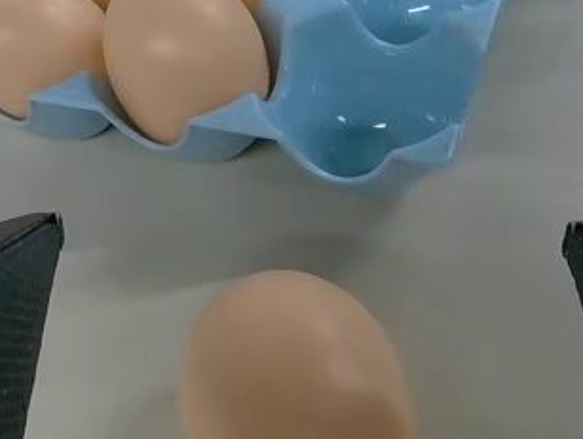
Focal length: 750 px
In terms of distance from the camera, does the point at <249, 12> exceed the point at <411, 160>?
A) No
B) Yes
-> B)
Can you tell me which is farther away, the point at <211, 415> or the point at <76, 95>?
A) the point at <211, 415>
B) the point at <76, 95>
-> B)
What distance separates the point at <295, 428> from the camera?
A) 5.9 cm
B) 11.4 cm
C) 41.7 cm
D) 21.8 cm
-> B)
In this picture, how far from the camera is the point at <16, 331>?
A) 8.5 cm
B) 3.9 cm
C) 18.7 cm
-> A)
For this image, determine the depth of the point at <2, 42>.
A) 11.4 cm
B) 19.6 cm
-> B)
